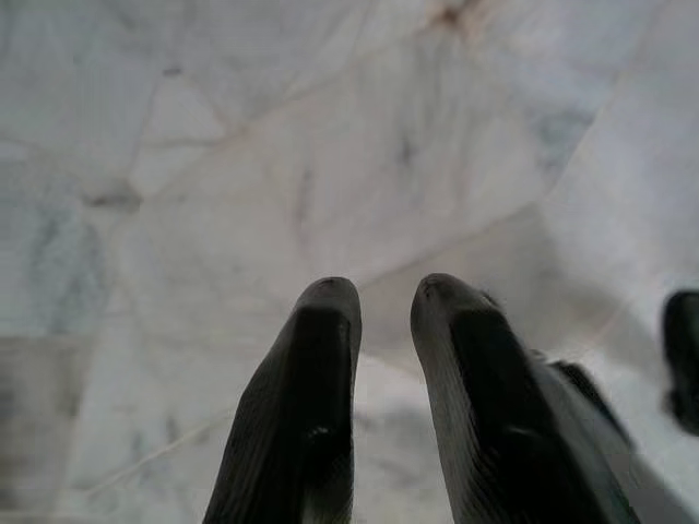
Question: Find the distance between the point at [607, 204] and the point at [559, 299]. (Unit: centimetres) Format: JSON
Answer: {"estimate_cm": 15.2}

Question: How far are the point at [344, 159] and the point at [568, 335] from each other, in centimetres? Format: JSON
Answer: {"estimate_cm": 42.6}

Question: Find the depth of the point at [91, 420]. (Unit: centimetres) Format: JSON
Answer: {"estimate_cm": 82.2}

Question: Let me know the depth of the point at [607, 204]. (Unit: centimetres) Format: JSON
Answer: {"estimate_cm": 63.2}

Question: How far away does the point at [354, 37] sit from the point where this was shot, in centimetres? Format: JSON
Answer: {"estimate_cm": 71.5}

